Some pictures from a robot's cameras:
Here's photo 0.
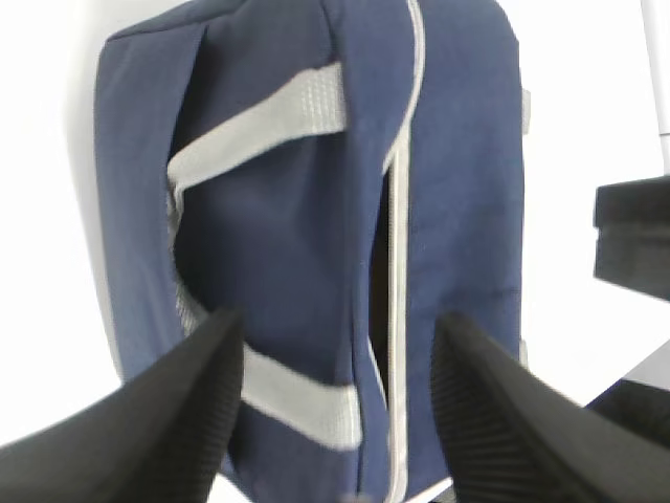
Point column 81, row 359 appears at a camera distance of 12.8 inches.
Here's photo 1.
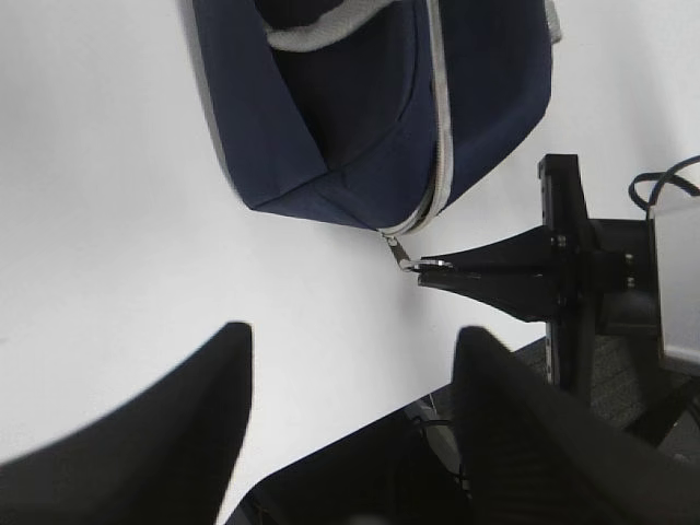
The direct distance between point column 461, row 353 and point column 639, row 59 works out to 22.4 inches.
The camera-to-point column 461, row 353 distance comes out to 4.5 inches.
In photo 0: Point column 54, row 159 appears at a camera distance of 12.6 inches.
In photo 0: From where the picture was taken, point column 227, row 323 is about 4.2 inches away.
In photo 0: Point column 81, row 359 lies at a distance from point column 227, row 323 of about 10.4 inches.
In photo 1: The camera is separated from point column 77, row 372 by 14.0 inches.
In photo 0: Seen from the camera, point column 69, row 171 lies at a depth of 12.8 inches.
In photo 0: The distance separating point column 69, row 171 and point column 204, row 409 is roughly 11.2 inches.
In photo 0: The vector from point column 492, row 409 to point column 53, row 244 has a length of 12.1 inches.
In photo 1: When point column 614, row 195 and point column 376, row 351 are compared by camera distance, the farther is point column 614, row 195.
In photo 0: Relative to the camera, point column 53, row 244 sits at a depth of 12.5 inches.
